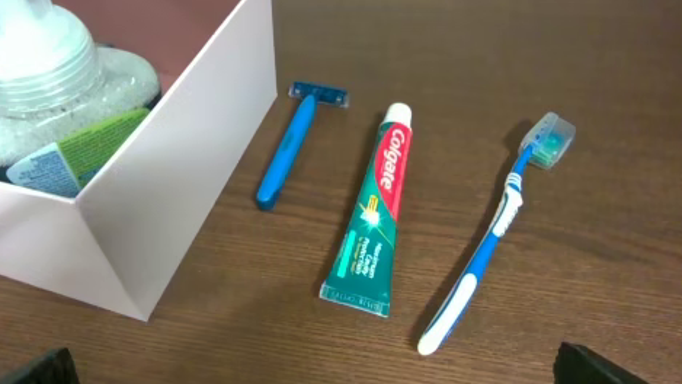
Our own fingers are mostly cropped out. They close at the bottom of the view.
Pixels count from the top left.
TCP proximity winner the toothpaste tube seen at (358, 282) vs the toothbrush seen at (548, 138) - the toothpaste tube
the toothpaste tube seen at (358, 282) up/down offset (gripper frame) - 6 centimetres down
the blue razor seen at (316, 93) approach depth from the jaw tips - 27 centimetres
